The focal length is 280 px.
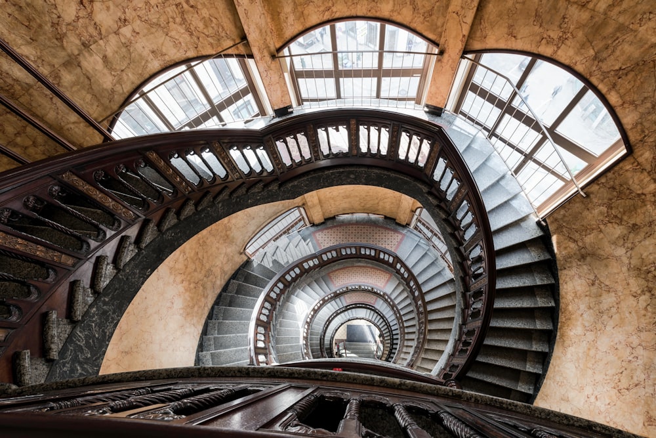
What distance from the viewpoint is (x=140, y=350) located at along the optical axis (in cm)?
391

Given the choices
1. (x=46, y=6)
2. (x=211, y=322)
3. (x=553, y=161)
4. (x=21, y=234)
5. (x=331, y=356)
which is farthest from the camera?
(x=331, y=356)

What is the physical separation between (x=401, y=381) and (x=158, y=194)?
9.39 feet

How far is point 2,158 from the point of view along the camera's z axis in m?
2.75

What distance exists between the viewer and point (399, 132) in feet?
11.7

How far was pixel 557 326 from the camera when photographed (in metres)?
3.16

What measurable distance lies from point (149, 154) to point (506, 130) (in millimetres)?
5219

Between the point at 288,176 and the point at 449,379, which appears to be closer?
the point at 449,379

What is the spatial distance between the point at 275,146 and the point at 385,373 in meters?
3.02

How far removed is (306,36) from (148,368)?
19.8ft

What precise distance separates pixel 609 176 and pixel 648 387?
1932 millimetres

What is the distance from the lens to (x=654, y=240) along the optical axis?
251cm

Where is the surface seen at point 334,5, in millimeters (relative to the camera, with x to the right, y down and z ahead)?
(93, -3191, 4238)

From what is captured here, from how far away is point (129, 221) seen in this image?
9.15 ft

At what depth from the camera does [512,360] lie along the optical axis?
128 inches

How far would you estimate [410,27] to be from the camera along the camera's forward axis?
4262 mm

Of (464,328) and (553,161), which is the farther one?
(553,161)

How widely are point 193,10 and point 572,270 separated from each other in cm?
567

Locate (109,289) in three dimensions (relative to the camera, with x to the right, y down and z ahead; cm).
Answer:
(-223, 72, 290)

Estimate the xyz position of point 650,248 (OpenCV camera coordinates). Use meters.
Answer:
(2.90, 0.27, 2.54)

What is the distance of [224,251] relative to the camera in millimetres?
5645

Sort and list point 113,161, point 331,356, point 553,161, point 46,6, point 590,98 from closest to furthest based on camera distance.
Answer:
point 113,161
point 46,6
point 590,98
point 553,161
point 331,356

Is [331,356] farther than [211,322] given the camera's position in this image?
Yes
